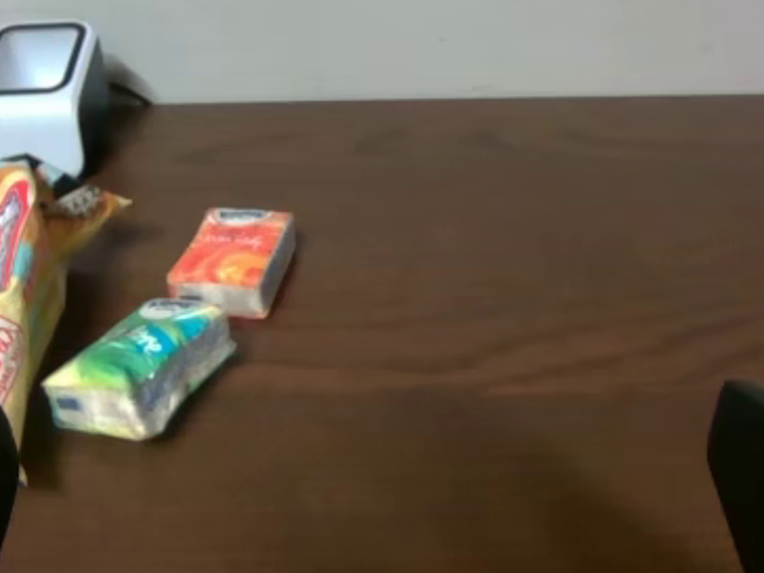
**Question:** If the photo were flipped vertically, which side would the teal packet located at <118, 389> be on, left or right?
**Answer:** Left

**Question:** If someone looks at a mirrored copy of this photo, which side, right or left, should they search for the teal packet located at <118, 389>?
**Answer:** Right

